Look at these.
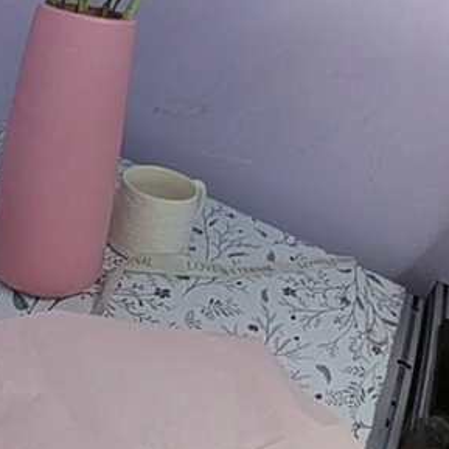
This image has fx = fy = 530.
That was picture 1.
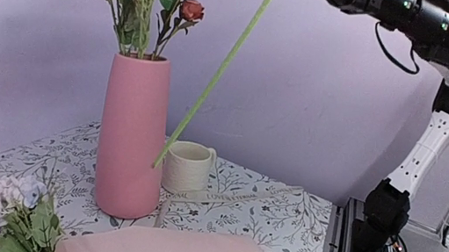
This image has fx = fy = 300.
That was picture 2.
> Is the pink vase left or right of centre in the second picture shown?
left
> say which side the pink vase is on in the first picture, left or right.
left
